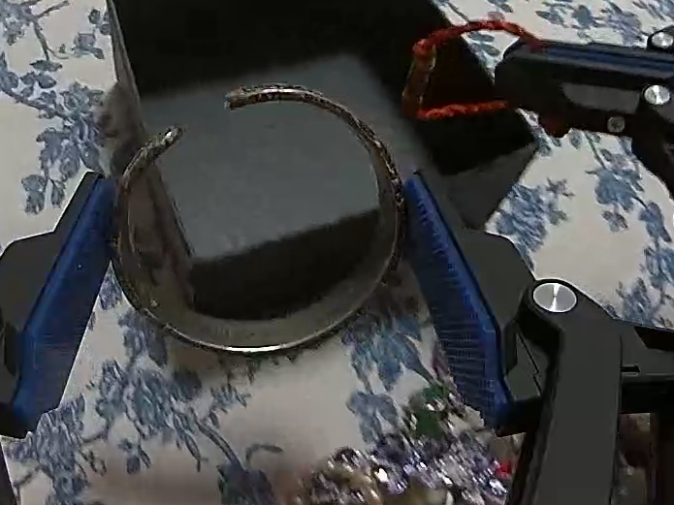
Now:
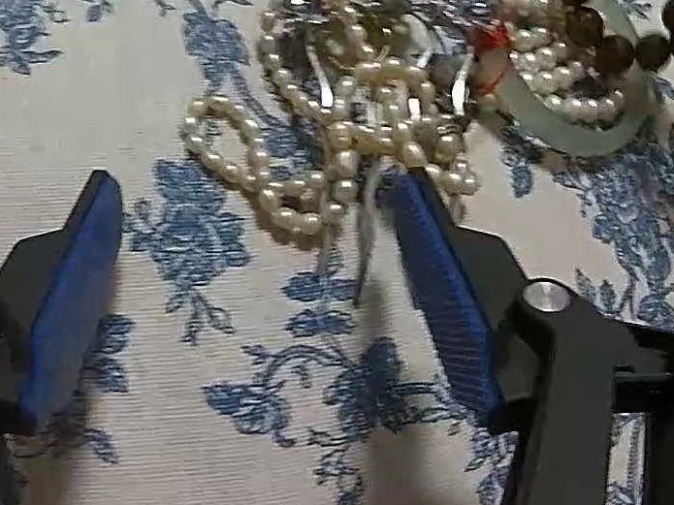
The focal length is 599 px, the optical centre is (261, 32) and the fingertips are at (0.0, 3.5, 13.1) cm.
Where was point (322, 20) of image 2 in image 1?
[348, 501]
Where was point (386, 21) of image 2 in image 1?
[408, 495]
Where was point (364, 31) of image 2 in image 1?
out of view
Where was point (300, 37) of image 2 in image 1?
out of view
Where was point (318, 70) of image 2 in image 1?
out of view
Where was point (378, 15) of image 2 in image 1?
[401, 492]
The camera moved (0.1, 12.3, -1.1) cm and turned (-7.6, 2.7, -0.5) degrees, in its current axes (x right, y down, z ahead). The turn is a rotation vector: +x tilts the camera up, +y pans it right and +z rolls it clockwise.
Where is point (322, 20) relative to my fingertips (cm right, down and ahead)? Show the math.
In image 1: (348, 501)
Lens distortion: too large to triangulate
Depth by eye ~ 16.6 cm
Right of the camera = (x - centre x) * depth / focal length = (322 - 261) * 16.6 / 599 = 1.7 cm
Down from the camera = (y - centre y) * depth / focal length = (20 - 32) * 16.6 / 599 = -0.3 cm
Offset = (right, down, depth) - fingertips = (1.7, -0.3, 16.6) - (0.0, 3.5, 13.1) = (1.7, -3.8, 3.5) cm
Would closing now pinch that exact spot? no
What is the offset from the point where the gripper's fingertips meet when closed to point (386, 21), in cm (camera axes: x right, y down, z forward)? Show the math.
In image 1: (408, 495)
Lens distortion: too large to triangulate
Depth by eye ~ 16.3 cm
Right of the camera = (x - centre x) * depth / focal length = (386 - 261) * 16.3 / 599 = 3.4 cm
Down from the camera = (y - centre y) * depth / focal length = (21 - 32) * 16.3 / 599 = -0.3 cm
Offset = (right, down, depth) - fingertips = (3.4, -0.3, 16.3) - (0.0, 3.5, 13.1) = (3.4, -3.8, 3.2) cm
Would closing now pinch that exact spot? no
